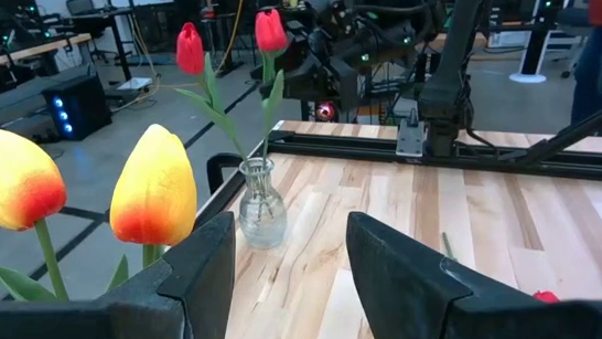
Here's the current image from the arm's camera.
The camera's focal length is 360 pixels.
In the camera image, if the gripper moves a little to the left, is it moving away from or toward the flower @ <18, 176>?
toward
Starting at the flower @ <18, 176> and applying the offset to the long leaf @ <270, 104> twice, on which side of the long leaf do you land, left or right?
right
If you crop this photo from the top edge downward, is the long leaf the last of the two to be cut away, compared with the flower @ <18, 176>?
no
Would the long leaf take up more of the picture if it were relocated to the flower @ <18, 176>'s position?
yes
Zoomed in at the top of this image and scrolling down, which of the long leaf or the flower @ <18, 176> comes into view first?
the long leaf
